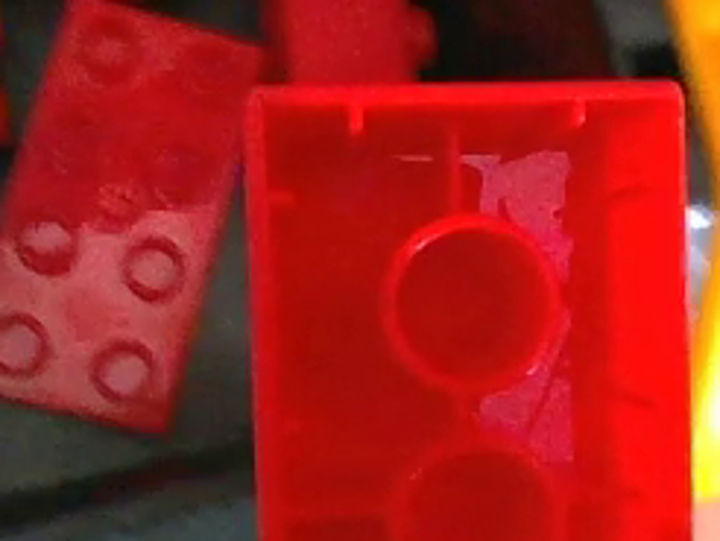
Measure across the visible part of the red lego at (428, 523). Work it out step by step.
True size ~ 2.8 cm
Endpoints: (261, 527), (688, 518)
Size in the image = sqrt((688 - 261)**2 + (527 - 518)**2) = 427 px
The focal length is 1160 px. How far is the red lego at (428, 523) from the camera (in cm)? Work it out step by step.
Depth = focal length * true size / size in the image = 1160 * 2.8 / 427 = 7.6 cm
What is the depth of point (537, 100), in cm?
7.8
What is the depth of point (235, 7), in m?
0.204
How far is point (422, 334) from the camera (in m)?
0.080
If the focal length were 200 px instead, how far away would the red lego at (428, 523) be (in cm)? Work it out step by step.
Depth = focal length * true size / size in the image = 200 * 2.8 / 427 = 1.3 cm
